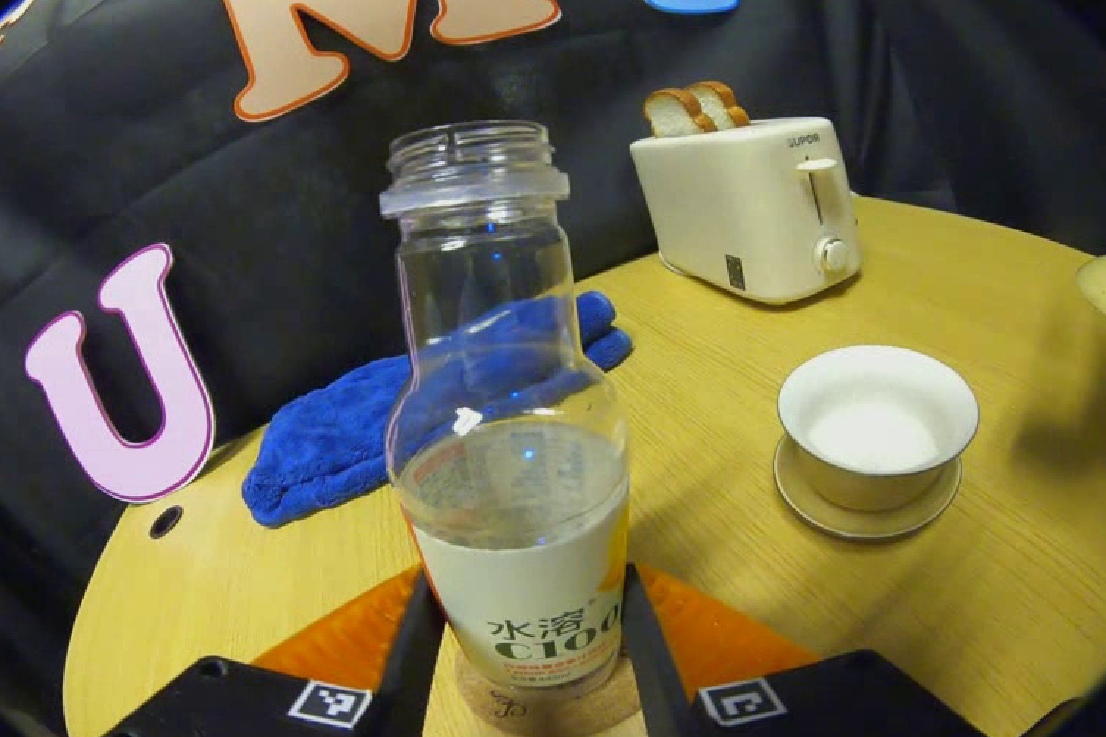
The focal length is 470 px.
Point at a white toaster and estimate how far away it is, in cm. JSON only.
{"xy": [746, 182], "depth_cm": 27.7}
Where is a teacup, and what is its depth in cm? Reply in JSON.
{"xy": [877, 410], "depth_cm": 17.6}
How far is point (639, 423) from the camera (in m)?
0.27
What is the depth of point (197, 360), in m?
0.42
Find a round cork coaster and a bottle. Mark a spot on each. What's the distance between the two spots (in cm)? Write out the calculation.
Round cork coaster: at (544, 715), depth ≈ 12.4 cm
Bottle: at (505, 429), depth ≈ 8.6 cm
Gap in the image plane ≈ 12.4 cm
Depth gap = 12.4 − 8.6 = 3.8 cm
Distance = √(gap in the image plane² + depth gap²) = √(12.4² + 3.8²) = 13.0 cm
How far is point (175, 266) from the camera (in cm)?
37.1
